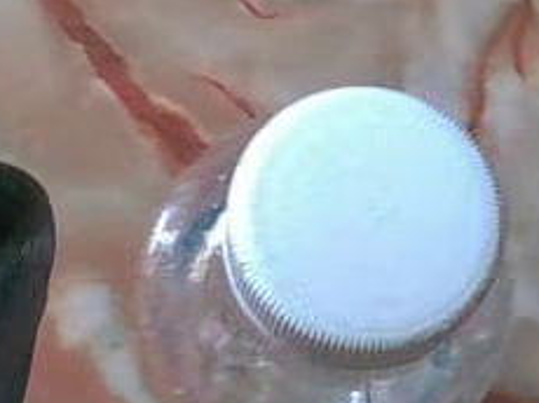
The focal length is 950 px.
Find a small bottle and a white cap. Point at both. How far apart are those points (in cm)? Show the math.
Small bottle: at (324, 296), depth ≈ 9.6 cm
White cap: at (364, 219), depth ≈ 9.9 cm
Offset across the image ≈ 0.9 cm
Depth offset = 9.9 − 9.6 = 0.3 cm
Distance = √(offset across the image² + depth offset²) = √(0.9² + 0.3²) = 0.9 cm
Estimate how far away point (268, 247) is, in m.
0.097
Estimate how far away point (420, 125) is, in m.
0.104
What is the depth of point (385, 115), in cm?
10.4
